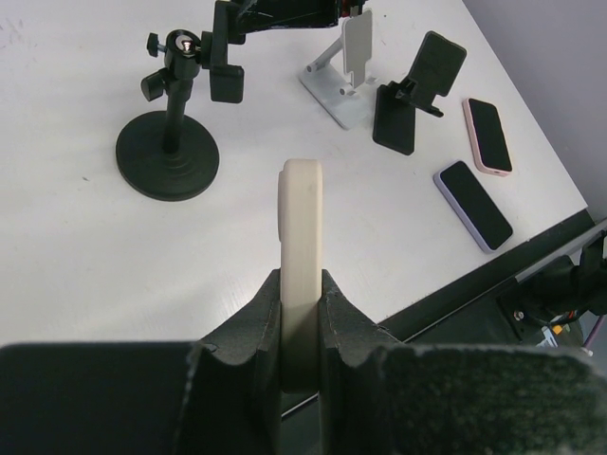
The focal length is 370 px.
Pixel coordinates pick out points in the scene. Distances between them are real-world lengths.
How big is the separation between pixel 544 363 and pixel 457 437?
0.036 feet

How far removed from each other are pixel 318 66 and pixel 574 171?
0.59 m

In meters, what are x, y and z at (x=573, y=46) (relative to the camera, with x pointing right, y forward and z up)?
(0.509, 0.700, 0.355)

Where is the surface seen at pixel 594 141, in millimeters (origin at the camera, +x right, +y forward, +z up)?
(563, 718, 179)

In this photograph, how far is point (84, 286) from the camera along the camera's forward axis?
355mm

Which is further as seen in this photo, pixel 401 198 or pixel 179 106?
pixel 401 198

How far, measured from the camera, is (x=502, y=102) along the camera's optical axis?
722mm

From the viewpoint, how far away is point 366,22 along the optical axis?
0.47m

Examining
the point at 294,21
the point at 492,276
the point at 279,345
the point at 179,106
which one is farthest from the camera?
the point at 492,276

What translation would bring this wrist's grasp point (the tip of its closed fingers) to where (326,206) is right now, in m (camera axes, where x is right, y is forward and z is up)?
(0.029, 0.341, 0.053)

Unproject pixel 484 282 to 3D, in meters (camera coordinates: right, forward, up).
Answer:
(0.267, 0.553, -0.072)

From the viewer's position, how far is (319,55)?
0.58 meters

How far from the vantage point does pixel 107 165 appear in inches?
15.74

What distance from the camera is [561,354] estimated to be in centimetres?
3.4

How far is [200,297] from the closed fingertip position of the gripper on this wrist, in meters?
0.27

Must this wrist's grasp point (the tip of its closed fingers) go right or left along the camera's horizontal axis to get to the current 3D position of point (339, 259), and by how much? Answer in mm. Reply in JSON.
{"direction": "right", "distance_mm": 44}

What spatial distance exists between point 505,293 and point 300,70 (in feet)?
1.47

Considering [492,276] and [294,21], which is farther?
[492,276]

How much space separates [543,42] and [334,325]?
0.90 m

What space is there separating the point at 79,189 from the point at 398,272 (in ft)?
1.28

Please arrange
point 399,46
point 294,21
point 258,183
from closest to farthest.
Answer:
1. point 294,21
2. point 258,183
3. point 399,46

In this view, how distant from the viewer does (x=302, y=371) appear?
0.353 feet

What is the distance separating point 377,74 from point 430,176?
0.19 metres

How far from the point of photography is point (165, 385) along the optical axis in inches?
1.27

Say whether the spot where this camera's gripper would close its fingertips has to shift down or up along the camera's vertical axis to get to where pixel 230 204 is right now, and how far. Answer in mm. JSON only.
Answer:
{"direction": "up", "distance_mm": 52}

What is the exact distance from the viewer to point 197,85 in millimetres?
475

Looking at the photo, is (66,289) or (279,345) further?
(66,289)
